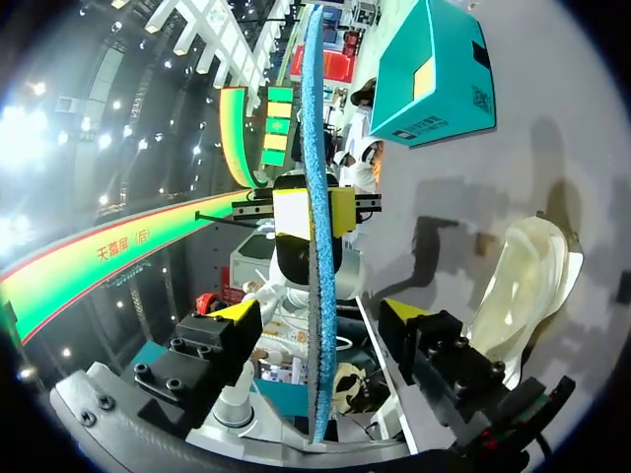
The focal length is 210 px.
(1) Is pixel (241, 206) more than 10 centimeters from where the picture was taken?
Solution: Yes
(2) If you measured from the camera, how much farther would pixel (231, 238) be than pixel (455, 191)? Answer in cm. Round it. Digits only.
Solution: 677
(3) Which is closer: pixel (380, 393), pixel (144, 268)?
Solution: pixel (380, 393)
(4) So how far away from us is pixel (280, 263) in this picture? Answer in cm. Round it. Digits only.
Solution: 21
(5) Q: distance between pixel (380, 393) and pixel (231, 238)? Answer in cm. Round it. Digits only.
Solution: 695
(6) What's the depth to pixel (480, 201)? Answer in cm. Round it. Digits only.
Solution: 28
